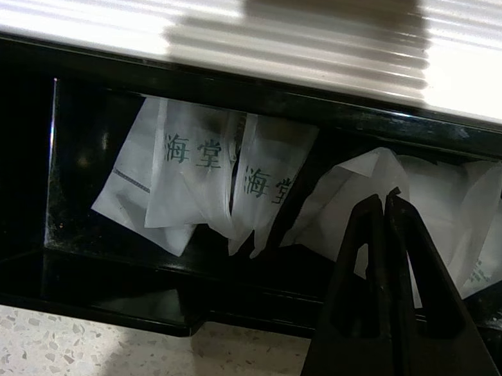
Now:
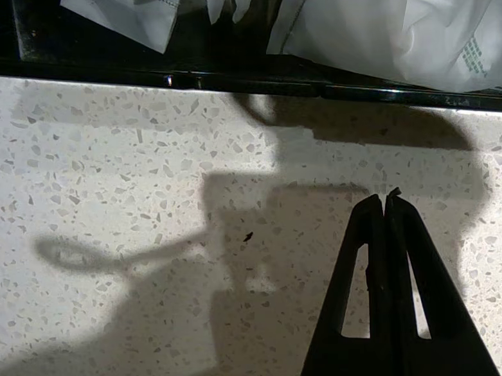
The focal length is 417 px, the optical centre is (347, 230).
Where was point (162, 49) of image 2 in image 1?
[178, 253]
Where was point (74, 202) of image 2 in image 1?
[68, 361]
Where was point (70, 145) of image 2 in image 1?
hidden
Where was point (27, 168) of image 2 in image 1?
[27, 326]
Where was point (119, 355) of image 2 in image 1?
out of view
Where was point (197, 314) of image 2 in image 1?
out of view
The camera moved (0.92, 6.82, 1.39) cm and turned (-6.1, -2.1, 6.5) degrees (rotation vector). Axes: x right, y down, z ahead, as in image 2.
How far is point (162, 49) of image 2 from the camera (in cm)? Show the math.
In image 1: (178, 253)
Lens distortion: small
Without the rotation = (178, 253) rotated by (6.1, 2.1, -6.5) degrees = (197, 226)
Disparity in y = 226 − 49 = 177 px
Pixels from centre = 226 − 230 = -4 px
Depth = (focal length × move down − pixels from centre × move ahead) / disparity = (417 × 6.82 − (-4) × 1.39) / 177 = (2843.94 − (-5.56)) / 177 = 2849.5 / 177 = 16.1 cm
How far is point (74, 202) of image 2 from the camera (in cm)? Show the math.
In image 1: (68, 361)
Lens distortion: small
Without the rotation = (68, 361) rotated by (6.1, 2.1, -6.5) degrees = (111, 339)
Disparity in y = 339 − 202 = 137 px
Pixels from centre = 339 − 230 = 109 px
Depth = (focal length × move down − pixels from centre × move ahead) / disparity = (417 × 6.82 − 109 × 1.39) / 137 = (2843.94 − 151.51) / 137 = 2692.43 / 137 = 19.7 cm
